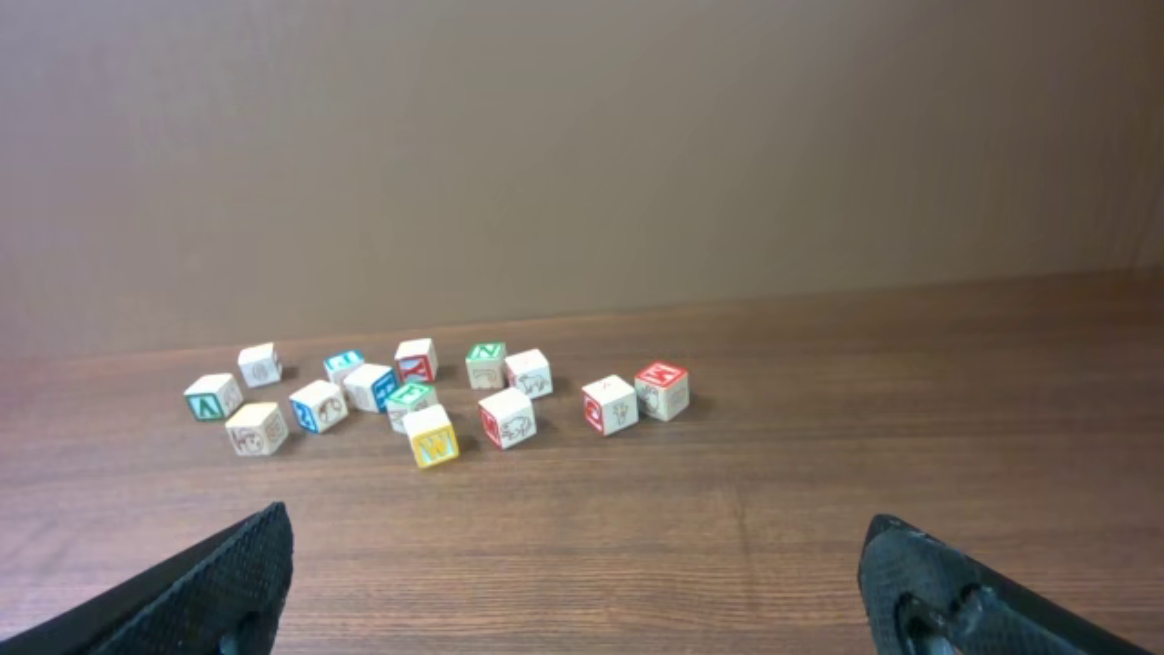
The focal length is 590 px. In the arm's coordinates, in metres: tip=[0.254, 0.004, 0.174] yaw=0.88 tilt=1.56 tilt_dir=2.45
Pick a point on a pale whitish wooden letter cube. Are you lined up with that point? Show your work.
Pale whitish wooden letter cube: pixel (608, 393)
Spot straight below the gripper: below the image
Gap right in the image ~ 0.005 m
Gap up in the image ~ 0.301 m
Image right, in the arm's axes = (cos(yaw), sin(yaw)) = (cos(0.88), sin(0.88)) = (0.637, 0.771)
Image up, in the arm's axes = (-sin(yaw), cos(yaw)) = (-0.771, 0.637)
Move = gap right * image right + gap up * image up = 0.005 * (0.637, 0.771) + 0.301 * (-0.771, 0.637) = (-0.229, 0.196) m
Target = tip + move = (0.254, 0.004) + (-0.229, 0.196) = (0.025, 0.200) m
Length of the move = sqrt((-0.229)**2 + 0.196**2) = 0.301 m
Lined up (within 0.02 m)? 0.301 >= 0.02, so no
